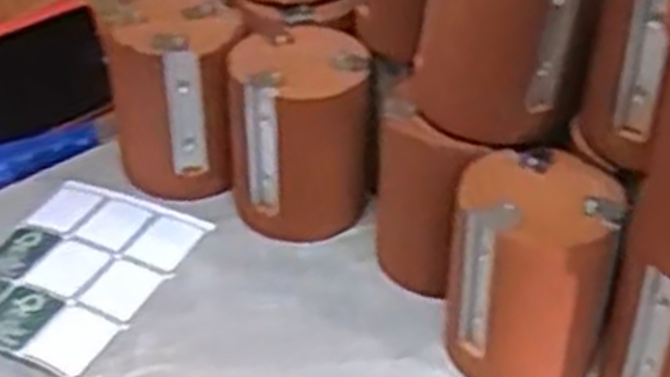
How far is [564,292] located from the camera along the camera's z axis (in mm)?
519

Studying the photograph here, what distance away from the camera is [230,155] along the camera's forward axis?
2.177ft

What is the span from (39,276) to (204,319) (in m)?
0.094

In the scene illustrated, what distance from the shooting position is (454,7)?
21.66 inches

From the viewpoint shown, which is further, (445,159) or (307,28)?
(307,28)

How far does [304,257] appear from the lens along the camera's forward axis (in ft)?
2.104

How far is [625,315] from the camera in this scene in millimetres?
534

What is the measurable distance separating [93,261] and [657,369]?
1.016 ft

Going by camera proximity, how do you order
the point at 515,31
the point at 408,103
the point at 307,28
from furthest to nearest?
the point at 307,28
the point at 408,103
the point at 515,31

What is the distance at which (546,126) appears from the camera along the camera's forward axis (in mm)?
572

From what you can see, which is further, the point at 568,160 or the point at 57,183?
the point at 57,183

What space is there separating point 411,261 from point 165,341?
13.9 cm

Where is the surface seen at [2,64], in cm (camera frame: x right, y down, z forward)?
(-20.9, -7.8, 72.6)

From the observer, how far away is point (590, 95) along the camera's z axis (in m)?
0.554

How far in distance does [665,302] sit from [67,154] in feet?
1.284

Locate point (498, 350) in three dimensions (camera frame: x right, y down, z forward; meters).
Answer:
(0.080, 0.079, 0.551)

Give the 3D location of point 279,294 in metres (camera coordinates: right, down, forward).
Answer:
(-0.030, 0.058, 0.619)

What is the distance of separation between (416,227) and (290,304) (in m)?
0.079

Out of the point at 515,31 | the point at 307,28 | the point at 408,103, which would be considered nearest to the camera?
the point at 515,31

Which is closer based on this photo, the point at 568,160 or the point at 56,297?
the point at 568,160

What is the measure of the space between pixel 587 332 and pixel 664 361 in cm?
4.9

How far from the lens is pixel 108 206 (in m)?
0.673

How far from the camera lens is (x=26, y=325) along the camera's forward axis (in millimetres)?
592
